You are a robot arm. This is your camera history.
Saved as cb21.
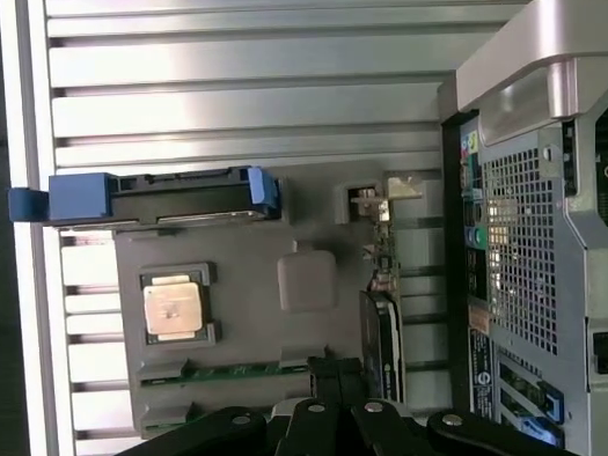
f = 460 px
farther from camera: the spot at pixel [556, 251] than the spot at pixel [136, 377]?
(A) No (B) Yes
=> A
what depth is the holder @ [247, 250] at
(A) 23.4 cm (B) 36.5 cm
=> B
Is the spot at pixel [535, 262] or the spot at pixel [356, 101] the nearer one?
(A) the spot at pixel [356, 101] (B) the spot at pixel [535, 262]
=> B
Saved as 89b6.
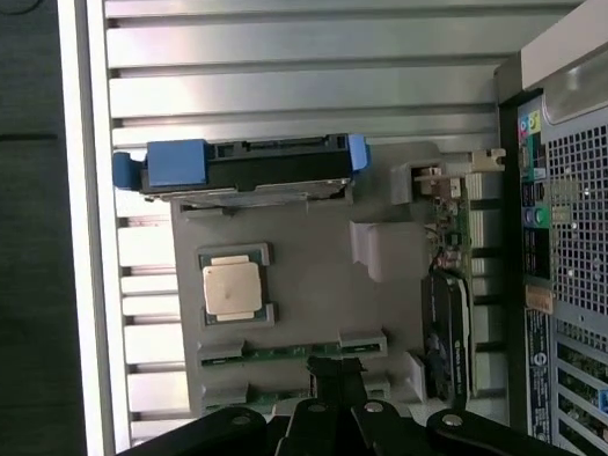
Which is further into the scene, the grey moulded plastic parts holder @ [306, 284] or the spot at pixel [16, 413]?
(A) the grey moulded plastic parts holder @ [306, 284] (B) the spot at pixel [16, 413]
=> B
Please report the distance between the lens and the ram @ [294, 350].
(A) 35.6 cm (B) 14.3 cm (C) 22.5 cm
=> A
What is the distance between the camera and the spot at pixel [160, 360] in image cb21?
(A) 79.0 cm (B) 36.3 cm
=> B
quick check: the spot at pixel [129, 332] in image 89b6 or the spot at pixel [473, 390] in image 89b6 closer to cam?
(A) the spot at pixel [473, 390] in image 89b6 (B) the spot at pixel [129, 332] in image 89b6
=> A
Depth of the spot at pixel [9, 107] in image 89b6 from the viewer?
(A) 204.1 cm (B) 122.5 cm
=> B
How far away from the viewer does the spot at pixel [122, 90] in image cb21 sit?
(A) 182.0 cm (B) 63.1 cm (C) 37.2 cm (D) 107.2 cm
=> C
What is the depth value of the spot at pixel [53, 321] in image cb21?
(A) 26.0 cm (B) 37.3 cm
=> B
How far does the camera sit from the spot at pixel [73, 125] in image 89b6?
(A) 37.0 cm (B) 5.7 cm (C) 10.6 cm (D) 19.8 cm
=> A
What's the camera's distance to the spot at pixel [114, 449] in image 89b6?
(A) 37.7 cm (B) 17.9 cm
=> A
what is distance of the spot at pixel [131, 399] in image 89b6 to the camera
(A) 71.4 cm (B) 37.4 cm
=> B
